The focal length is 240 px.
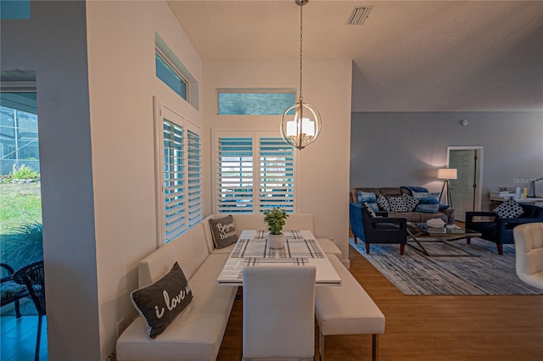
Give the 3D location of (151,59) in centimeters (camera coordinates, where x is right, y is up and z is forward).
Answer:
(-100, 101, 203)

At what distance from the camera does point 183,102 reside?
284cm

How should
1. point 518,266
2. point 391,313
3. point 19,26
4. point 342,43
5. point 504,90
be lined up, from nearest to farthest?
point 19,26 < point 518,266 < point 391,313 < point 342,43 < point 504,90

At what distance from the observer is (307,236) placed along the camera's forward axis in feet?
8.80

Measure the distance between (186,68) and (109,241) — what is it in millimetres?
2256

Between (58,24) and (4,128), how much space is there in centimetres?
67

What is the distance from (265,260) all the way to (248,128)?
225 cm

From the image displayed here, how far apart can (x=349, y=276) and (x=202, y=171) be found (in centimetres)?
247

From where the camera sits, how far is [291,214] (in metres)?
3.44

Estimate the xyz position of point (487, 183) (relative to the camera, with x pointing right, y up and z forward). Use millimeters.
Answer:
(5825, -80, 6566)

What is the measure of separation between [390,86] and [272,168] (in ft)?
9.69

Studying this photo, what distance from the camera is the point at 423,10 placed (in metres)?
2.45

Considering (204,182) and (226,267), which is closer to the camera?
(226,267)

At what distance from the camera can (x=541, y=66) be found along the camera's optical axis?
3727 mm

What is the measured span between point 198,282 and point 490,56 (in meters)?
4.76

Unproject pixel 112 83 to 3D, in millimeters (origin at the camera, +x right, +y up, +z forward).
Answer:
(-1009, 616, 1544)

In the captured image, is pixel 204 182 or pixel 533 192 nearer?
pixel 204 182

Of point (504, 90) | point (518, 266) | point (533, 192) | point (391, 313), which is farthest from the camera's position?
point (533, 192)

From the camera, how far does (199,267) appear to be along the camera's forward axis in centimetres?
254

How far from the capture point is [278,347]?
1.50m

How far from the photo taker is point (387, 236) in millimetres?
4102

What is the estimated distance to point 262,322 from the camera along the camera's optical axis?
1479 millimetres

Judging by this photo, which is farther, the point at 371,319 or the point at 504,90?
the point at 504,90
